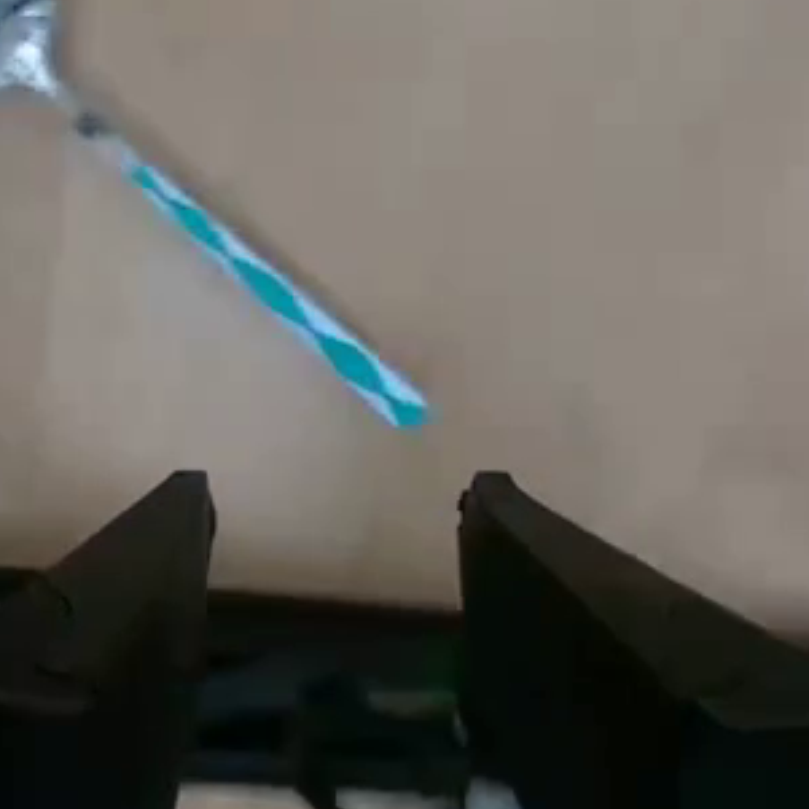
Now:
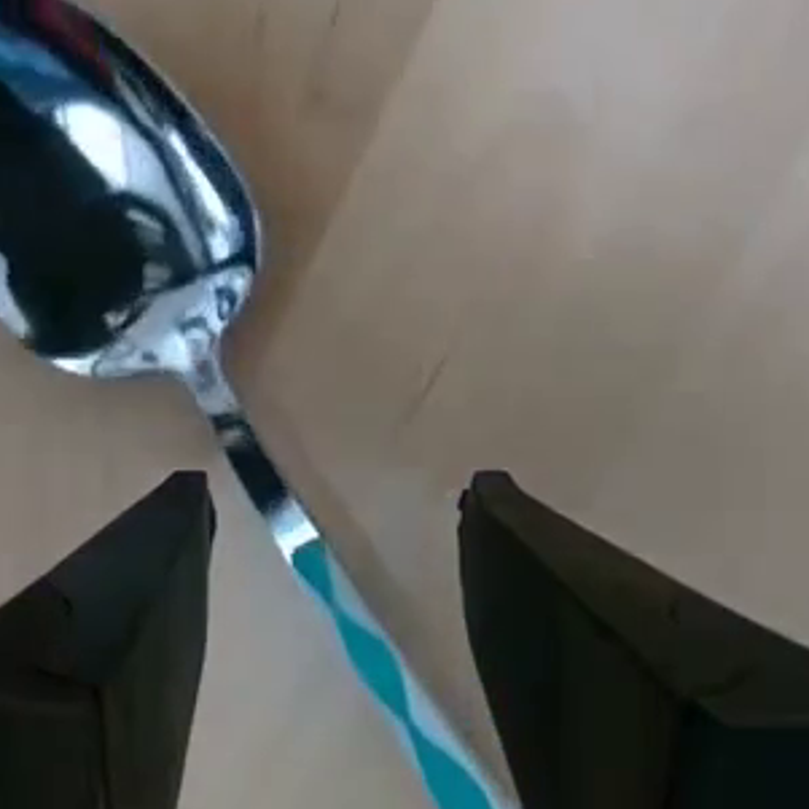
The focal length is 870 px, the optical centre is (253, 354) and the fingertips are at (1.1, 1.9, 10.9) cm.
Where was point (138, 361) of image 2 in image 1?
[0, 80]
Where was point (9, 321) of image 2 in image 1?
out of view
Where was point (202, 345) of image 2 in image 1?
[41, 60]
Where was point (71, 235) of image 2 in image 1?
out of view
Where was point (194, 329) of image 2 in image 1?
[30, 49]
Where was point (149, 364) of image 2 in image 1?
[8, 80]
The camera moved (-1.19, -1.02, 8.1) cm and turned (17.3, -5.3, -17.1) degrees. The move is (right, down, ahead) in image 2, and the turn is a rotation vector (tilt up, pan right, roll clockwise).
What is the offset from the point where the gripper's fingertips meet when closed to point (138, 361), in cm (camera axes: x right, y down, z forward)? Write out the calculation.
Same point in image 1: (0, 80)
Lens distortion: too large to triangulate
Estimated depth ≈ 10.5 cm
Right of the camera = (x - centre x) * depth / focal length = (138 - 253) * 10.5 / 870 = -1.4 cm
Down from the camera = (y - centre y) * depth / focal length = (361 - 354) * 10.5 / 870 = 0.1 cm
Offset = (right, down, depth) - fingertips = (-1.4, 0.1, 10.5) - (1.1, 1.9, 10.9) = (-2.5, -1.8, -0.4) cm
Between the fingers? maybe
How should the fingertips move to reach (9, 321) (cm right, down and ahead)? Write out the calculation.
Same point in image 1: out of view, so can't triangulate
Estimated depth ≈ 10.4 cm
Right of the camera = (x - centre x) * depth / focal length = (9 - 253) * 10.4 / 870 = -2.9 cm
Down from the camera = (y - centre y) * depth / focal length = (321 - 354) * 10.4 / 870 = -0.4 cm
Offset = (right, down, depth) - fingertips = (-2.9, -0.4, 10.4) - (1.1, 1.9, 10.9) = (-4.0, -2.3, -0.5) cm
Between the fingers? no
